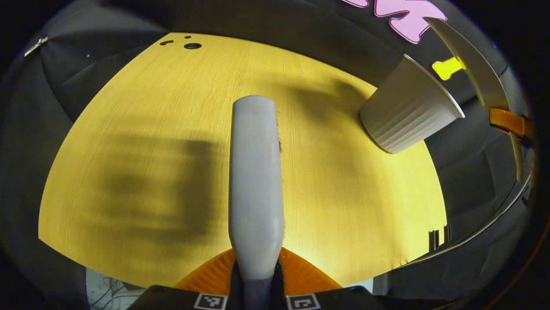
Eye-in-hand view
Input: What's the as-the-crow-flies distance from the white ribbed garbage bin @ (406, 112) to the small grey broom @ (255, 179)?
a: 0.283 m
b: 0.412 m
c: 0.602 m
Output: b
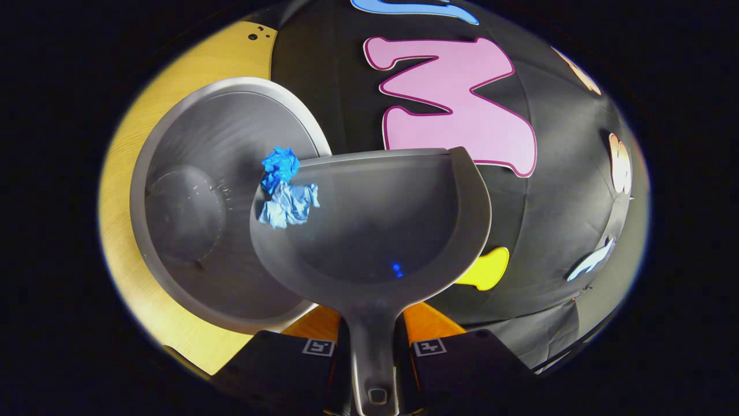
Input: What's the as-the-crow-flies distance from the spot at pixel (327, 276) to the spot at pixel (478, 118)?
a: 1.619 m
b: 0.352 m
c: 0.755 m
Output: b
